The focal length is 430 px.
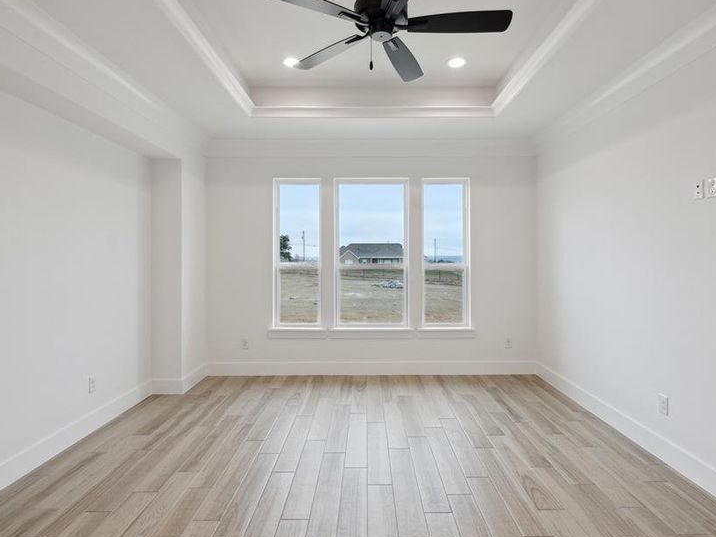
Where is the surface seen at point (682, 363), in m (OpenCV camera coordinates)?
(2.02, 0.59, 2.56)

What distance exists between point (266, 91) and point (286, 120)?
33 centimetres

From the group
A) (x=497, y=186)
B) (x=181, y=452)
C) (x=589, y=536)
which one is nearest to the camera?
(x=589, y=536)

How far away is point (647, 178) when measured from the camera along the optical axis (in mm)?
2851

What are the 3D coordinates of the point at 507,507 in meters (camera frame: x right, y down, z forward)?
(0.79, 1.26, 2.25)

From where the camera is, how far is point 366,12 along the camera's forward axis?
2.05 m

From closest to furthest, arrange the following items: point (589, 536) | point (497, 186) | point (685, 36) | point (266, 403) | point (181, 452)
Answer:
point (589, 536)
point (685, 36)
point (181, 452)
point (266, 403)
point (497, 186)

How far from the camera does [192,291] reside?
449cm

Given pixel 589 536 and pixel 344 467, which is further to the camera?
pixel 344 467

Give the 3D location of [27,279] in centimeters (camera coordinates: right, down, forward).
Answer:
(-206, 7, 278)

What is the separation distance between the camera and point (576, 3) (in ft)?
7.57

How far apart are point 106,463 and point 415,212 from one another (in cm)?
355

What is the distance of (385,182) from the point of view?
4.86 metres

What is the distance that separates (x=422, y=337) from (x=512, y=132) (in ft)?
7.97

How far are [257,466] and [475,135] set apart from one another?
145 inches

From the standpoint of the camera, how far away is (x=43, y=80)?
8.14 ft

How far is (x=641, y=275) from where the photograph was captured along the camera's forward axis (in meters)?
2.94

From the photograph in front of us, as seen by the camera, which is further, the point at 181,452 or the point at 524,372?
the point at 524,372

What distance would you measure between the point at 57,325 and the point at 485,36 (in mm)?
3632

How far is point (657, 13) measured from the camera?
86.7 inches

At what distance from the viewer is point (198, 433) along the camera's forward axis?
330 cm

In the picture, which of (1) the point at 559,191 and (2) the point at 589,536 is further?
(1) the point at 559,191

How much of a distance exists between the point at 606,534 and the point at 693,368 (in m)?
1.16
